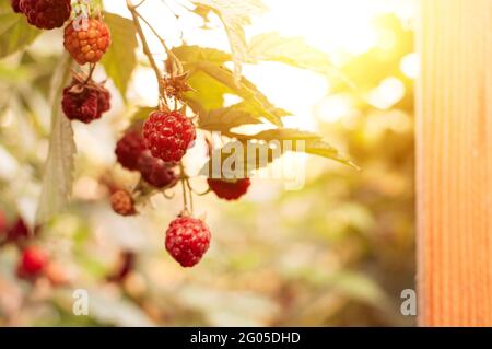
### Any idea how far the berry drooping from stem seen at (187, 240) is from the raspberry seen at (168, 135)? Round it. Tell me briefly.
approx 0.05 m

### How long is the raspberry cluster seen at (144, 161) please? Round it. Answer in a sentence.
It measures roughly 0.03 m.

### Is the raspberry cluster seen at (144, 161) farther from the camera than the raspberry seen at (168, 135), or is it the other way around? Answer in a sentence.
The more distant is the raspberry cluster.

